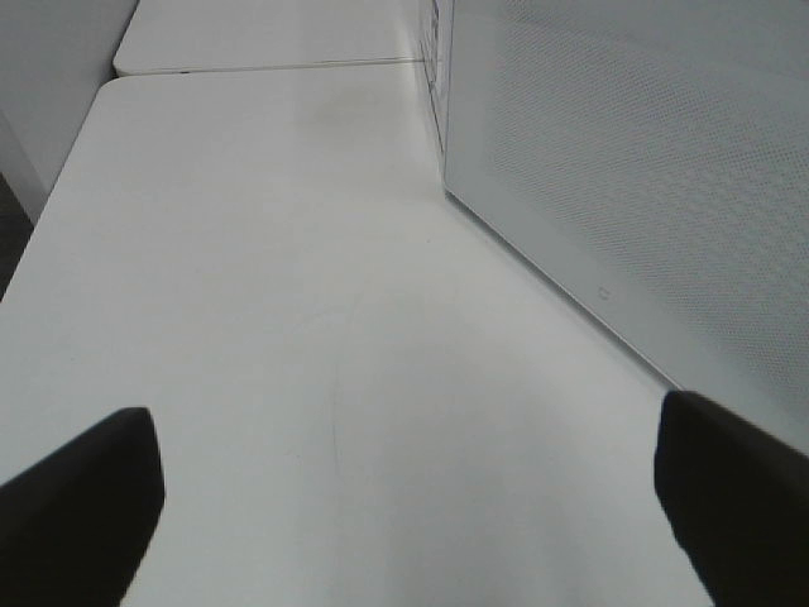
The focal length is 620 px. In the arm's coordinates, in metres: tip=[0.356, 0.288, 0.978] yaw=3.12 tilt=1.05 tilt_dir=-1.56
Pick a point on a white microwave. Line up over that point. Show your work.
White microwave: pixel (625, 138)
Spot straight below the gripper: below the picture
Error right in the picture ≈ 0.124 m
Error up in the picture ≈ 0.237 m
Picture right, in the arm's axes = (cos(yaw), sin(yaw)) = (cos(3.12), sin(3.12)) = (-1.000, 0.022)
Picture up, in the arm's axes = (-sin(yaw), cos(yaw)) = (-0.022, -1.000)
Move = error right × picture right + error up × picture up = 0.124 × (-1.000, 0.022) + 0.237 × (-0.022, -1.000) = (-0.129, -0.234) m
Goal = tip + move = (0.356, 0.288) + (-0.129, -0.234) = (0.227, 0.054) m
Length of the move = √((-0.129)² + (-0.234)²) = 0.267 m
Lined up before moving (within 0.02 m)? 0.267 ≥ 0.02, so no
